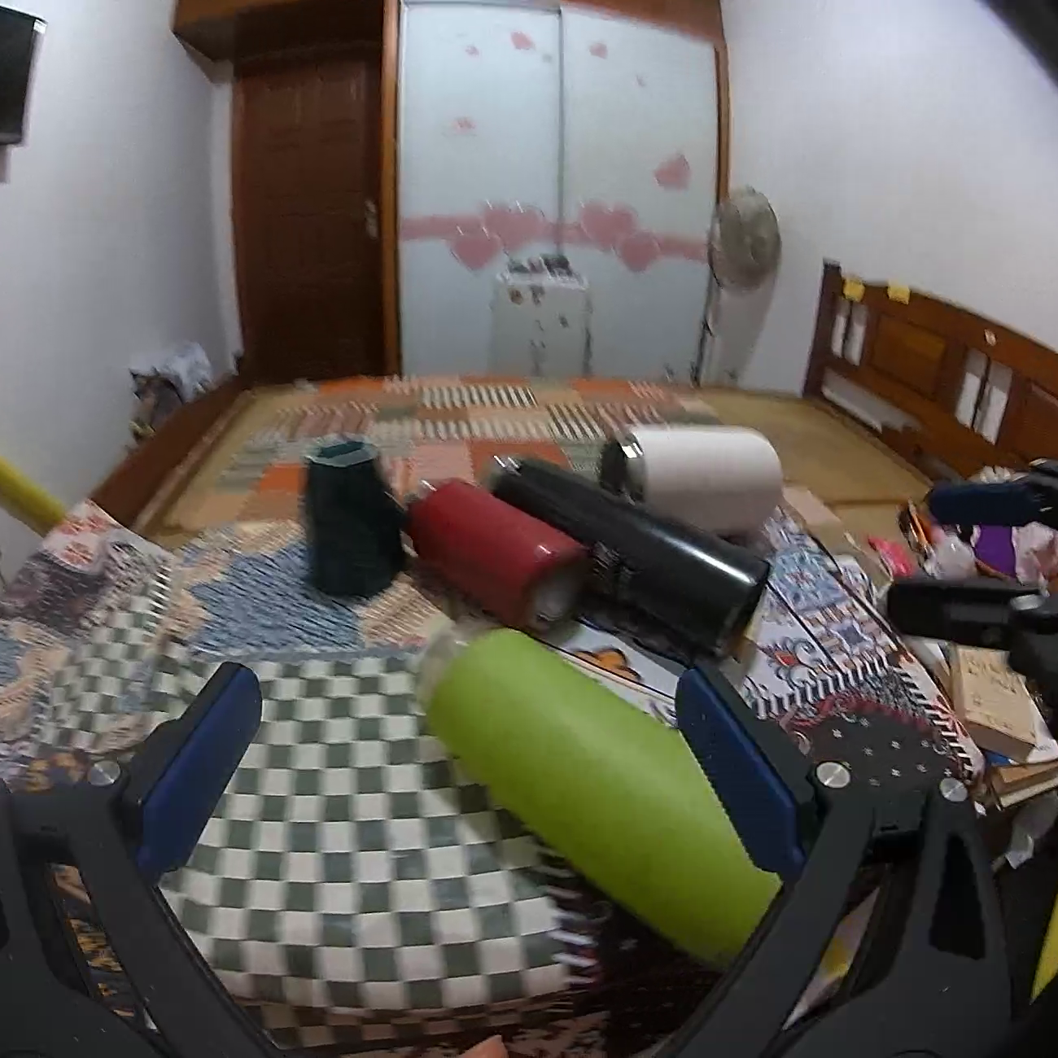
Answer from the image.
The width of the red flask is six centimetres.
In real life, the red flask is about twelve centimetres long.
